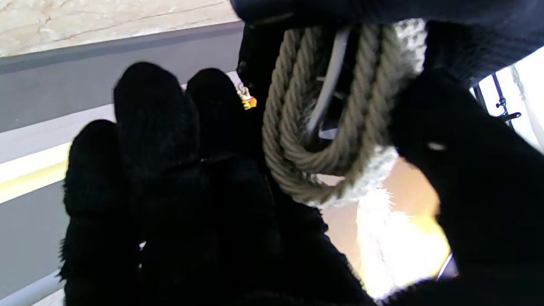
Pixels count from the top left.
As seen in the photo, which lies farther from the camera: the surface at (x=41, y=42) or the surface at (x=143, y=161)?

The surface at (x=41, y=42).

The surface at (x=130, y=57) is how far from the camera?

0.405 m.

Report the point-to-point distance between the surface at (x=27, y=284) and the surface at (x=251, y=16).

0.357 m.

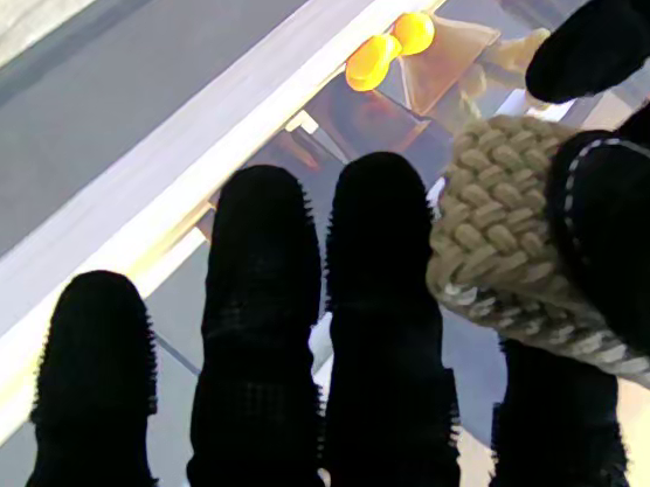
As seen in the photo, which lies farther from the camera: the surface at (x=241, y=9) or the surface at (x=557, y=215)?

The surface at (x=241, y=9).

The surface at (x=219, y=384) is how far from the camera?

0.101 m.

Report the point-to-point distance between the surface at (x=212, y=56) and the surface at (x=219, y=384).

0.373 m.

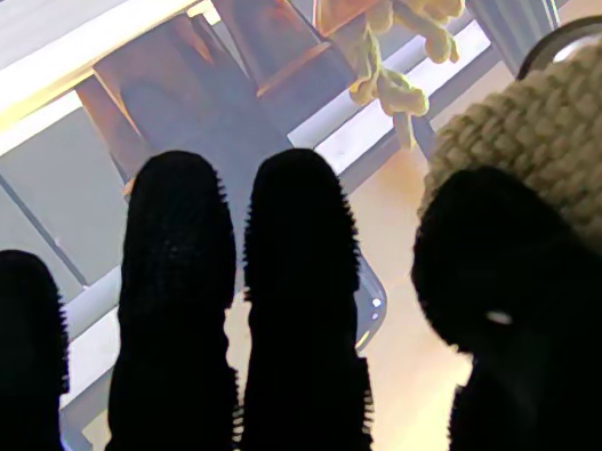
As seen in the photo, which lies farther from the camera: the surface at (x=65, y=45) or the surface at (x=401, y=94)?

The surface at (x=401, y=94).

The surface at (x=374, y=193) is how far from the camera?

0.468 m.

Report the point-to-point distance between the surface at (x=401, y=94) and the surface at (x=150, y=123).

0.206 m.

